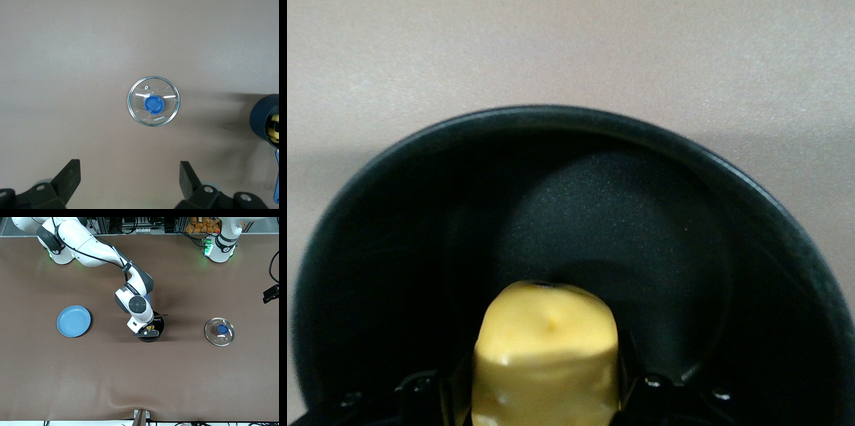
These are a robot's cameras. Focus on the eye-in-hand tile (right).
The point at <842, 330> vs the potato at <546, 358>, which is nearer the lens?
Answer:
point at <842, 330>
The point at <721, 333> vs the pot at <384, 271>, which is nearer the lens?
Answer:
pot at <384, 271>
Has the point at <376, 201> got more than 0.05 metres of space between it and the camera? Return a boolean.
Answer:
True
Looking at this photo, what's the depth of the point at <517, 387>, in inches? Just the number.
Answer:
5.2
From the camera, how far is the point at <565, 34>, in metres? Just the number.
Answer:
0.164
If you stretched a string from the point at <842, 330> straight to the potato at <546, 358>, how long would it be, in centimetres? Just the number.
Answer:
9.2
